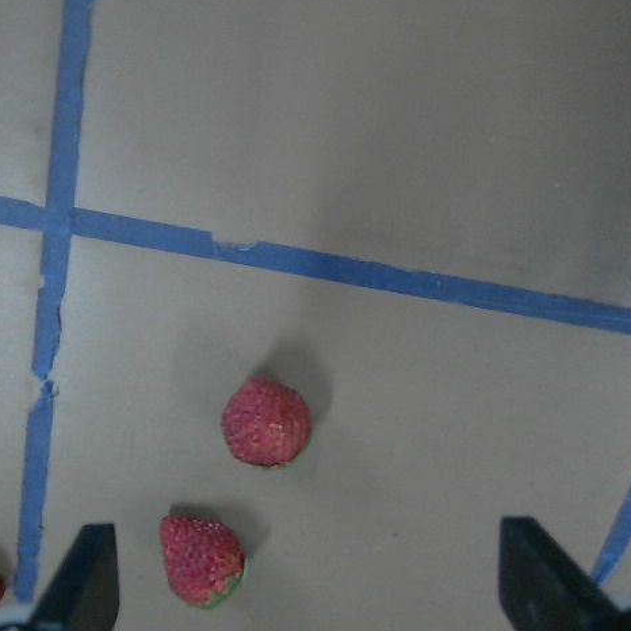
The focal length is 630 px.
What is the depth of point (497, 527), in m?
0.260
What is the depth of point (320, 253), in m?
0.223
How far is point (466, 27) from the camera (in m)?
0.198
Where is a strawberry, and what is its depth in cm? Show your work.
Position in the image: (205, 559)
Opposite edges: (164, 561), (244, 561)
Span in the image = 244 − 164 = 80 px
True span ≈ 3.1 cm
Depth = focal length × true span ÷ span in the image = 630 × 3.1 ÷ 80 = 24.4 cm
